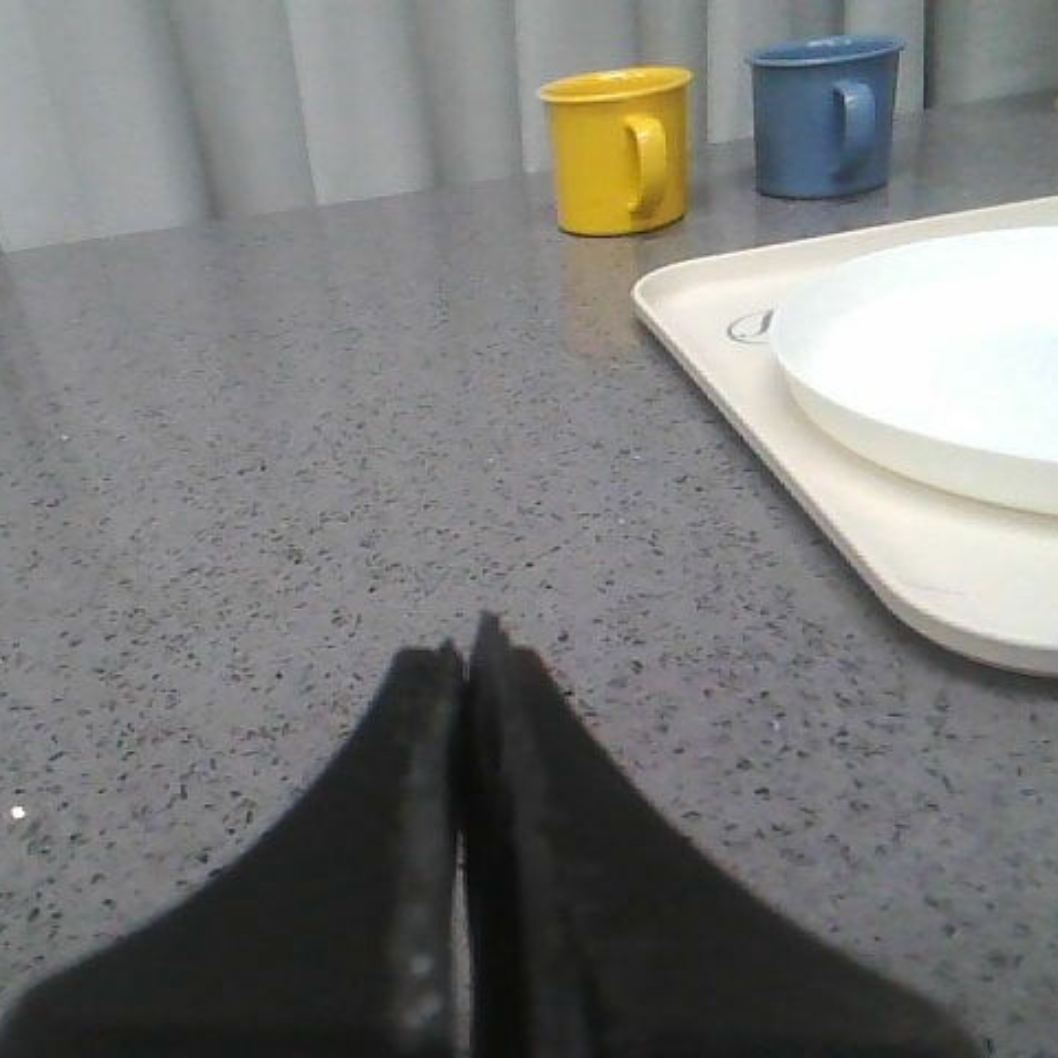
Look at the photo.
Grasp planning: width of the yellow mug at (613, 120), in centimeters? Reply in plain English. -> The real-world width of the yellow mug at (613, 120) is close to 6.2 centimeters.
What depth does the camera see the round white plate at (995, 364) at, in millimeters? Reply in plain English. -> The round white plate at (995, 364) is at a depth of 341 millimeters.
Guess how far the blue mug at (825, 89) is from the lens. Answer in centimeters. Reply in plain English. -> The blue mug at (825, 89) lies at roughly 51.8 centimeters from the camera.
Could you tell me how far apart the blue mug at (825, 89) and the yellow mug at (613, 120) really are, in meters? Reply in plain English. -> The distance separating the blue mug at (825, 89) and the yellow mug at (613, 120) is roughly 0.104 meters.
